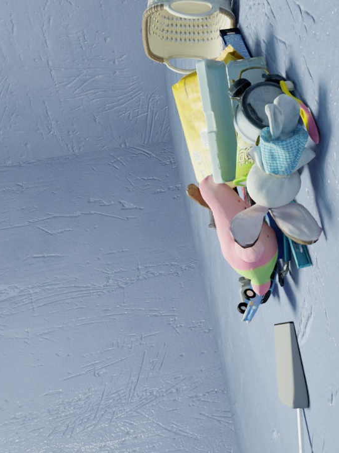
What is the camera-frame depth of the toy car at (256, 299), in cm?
110.2
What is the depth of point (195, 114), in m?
1.002
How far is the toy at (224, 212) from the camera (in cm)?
100.2
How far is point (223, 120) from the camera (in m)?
0.901
